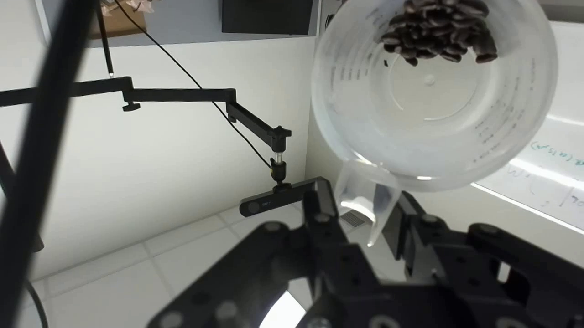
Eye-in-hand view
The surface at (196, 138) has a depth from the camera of 8.7 feet.
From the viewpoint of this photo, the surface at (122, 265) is 8.7 feet away.
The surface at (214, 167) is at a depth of 9.6 feet.
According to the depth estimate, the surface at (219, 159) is 9.5 feet from the camera.
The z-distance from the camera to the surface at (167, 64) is 7.1 feet.
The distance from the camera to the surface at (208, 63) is 7.6 feet.
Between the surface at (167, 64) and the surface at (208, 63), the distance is 0.9 feet.
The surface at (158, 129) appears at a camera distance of 7.9 feet.
